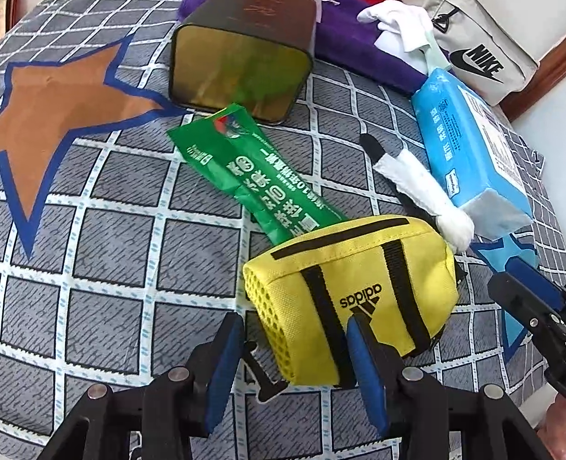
| the spot at x=510, y=306 camera range (meters) | 0.119 |
| the spot at x=464, y=153 camera range (meters) | 0.182 |
| the spot at x=210, y=140 camera range (meters) | 0.146 |
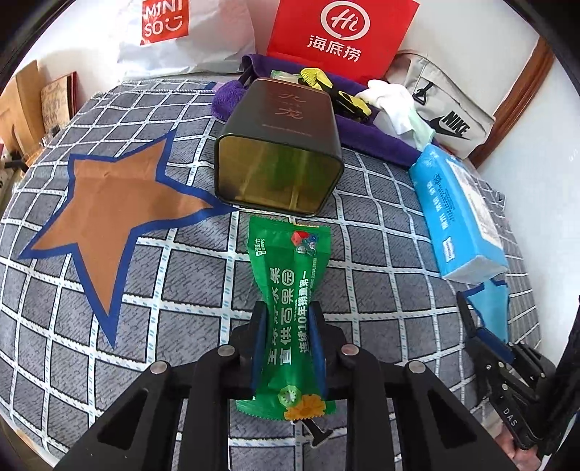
| the spot at x=335, y=155 camera range (meters) | 0.121 |
| the spot at x=453, y=112 camera range (meters) | 0.312 |
| the spot at x=99, y=283 camera range (meters) | 0.105 |
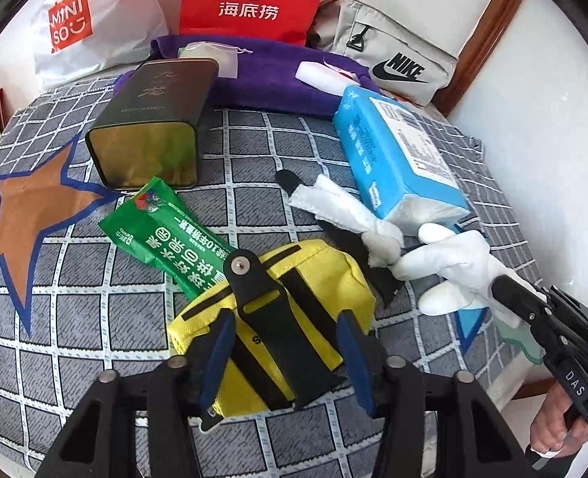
| the spot at x=351, y=273 camera range (meters) | 0.136 |
| the spot at x=369, y=299 camera range (meters) | 0.132 |
| the spot at x=222, y=211 camera range (meters) | 0.167 |
